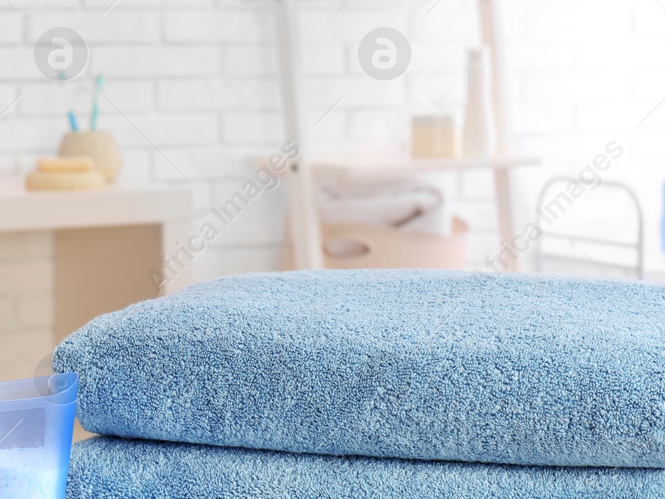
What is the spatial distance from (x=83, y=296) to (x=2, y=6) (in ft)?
1.76

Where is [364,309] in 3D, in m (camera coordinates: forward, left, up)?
(0.67, -0.02, -0.03)

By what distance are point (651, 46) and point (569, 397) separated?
2.26m

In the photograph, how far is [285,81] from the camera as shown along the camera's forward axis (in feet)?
6.99

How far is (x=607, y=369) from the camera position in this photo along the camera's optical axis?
0.58m

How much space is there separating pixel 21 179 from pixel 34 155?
0.07 m

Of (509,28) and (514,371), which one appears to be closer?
(514,371)

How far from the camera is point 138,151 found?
2303mm

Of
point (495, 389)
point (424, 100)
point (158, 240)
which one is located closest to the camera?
point (495, 389)

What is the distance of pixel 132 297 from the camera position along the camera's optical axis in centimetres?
207

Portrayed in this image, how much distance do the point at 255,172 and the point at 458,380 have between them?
1.84 meters

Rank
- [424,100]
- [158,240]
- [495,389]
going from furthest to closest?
[424,100] → [158,240] → [495,389]

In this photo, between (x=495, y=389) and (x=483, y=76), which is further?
(x=483, y=76)

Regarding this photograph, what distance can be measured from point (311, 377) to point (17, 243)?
167 centimetres

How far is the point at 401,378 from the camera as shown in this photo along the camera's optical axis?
0.60m

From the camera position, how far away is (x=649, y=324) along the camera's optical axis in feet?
2.06

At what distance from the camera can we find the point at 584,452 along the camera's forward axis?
0.59 metres

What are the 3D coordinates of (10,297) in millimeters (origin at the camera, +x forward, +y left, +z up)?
(2182, 571, -86)

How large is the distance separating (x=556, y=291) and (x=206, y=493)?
0.23 meters

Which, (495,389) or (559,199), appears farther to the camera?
(559,199)

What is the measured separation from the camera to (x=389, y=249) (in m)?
2.20

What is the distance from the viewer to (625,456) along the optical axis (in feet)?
1.91

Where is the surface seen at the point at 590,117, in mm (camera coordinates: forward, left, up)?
(2672, -540, 277)
